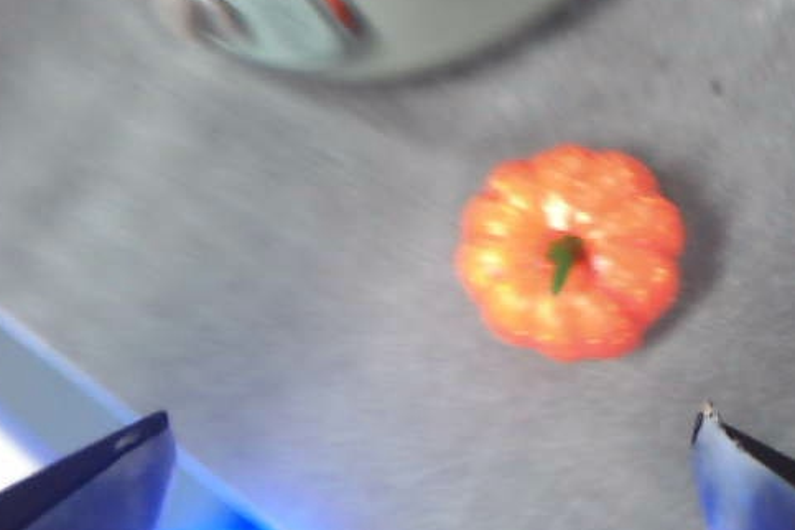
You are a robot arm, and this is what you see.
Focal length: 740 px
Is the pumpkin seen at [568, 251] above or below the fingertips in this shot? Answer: Above
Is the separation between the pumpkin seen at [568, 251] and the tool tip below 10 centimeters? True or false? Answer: False
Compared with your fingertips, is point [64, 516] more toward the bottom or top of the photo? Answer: Bottom
